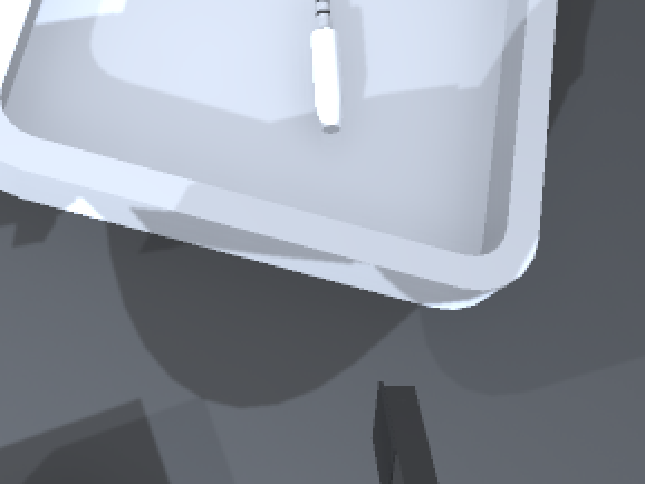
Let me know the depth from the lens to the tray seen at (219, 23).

0.227m

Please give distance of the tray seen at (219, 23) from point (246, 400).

0.091m

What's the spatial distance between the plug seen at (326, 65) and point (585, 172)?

0.074m

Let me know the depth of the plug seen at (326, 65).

0.223m

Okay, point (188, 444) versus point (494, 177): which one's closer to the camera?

point (188, 444)

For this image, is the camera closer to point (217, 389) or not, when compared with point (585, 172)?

yes

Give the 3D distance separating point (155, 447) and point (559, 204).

0.117m

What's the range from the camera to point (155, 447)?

0.192m

